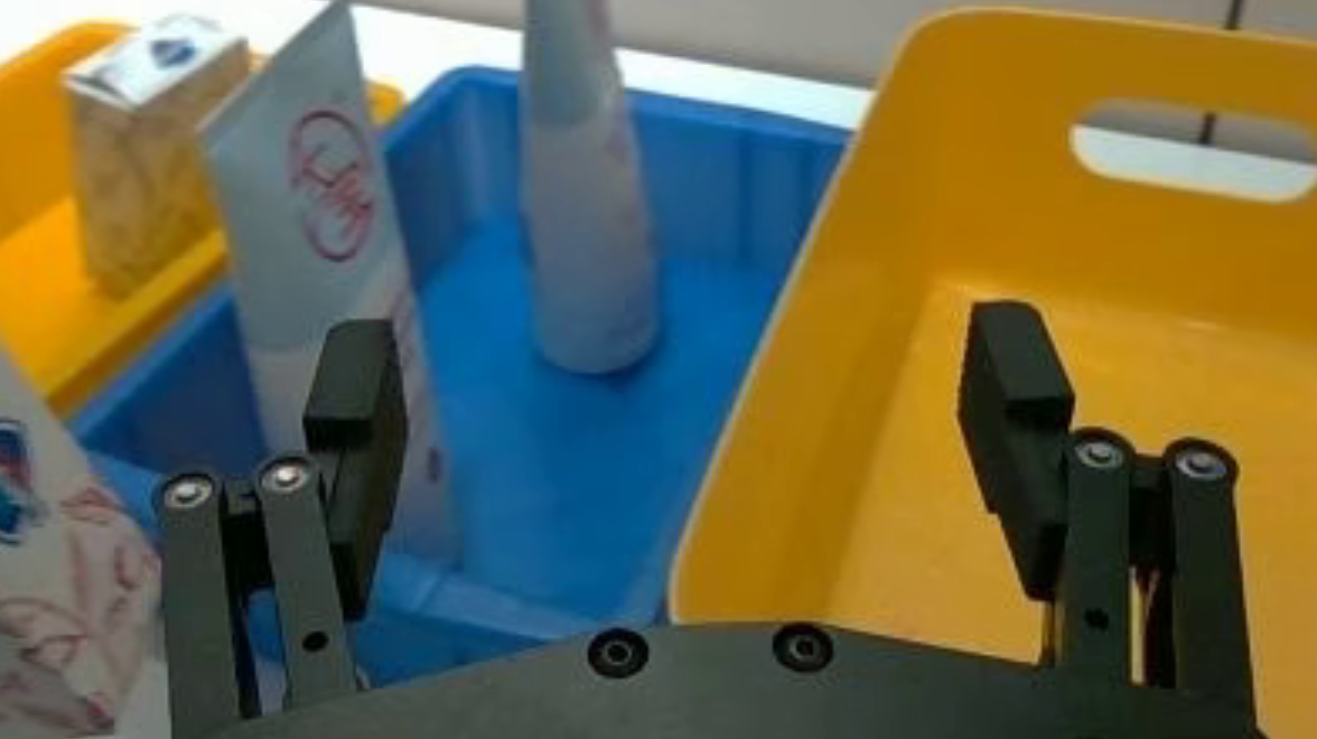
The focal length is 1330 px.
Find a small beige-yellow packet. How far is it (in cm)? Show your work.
Location: (152, 149)
Edges: (101, 286), (174, 14)
Apparent size = sqrt((174 - 101)**2 + (286 - 14)**2) = 282 px
True size ~ 10.1 cm
Depth = focal length * true size / apparent size = 1330 * 10.1 / 282 = 47.6 cm
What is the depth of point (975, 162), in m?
0.434
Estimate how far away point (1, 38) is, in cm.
70.0
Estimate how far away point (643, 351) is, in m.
0.447
